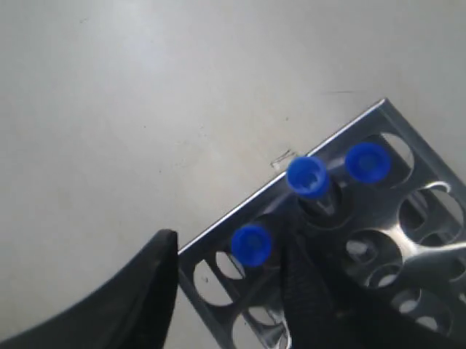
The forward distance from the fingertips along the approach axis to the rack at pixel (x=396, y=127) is 0.024m.
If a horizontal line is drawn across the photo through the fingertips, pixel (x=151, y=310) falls below it.
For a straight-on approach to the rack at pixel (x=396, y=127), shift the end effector 0.060m to the right and 0.037m up.
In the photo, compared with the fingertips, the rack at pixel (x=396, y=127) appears higher.
